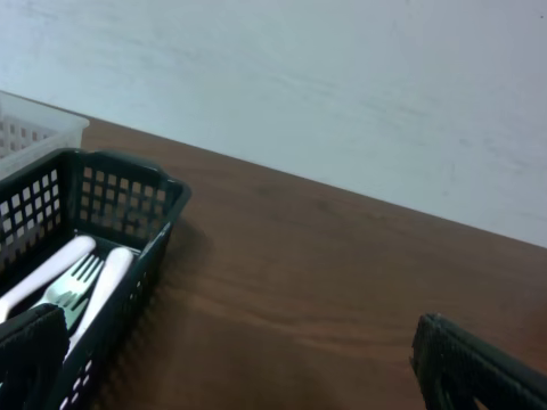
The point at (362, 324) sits 373 mm from the camera.
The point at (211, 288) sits 349 mm from the camera.
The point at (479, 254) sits 577 mm from the camera.
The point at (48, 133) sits 366 mm from the camera.
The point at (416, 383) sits 329 mm from the camera.
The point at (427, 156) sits 594 mm from the camera.
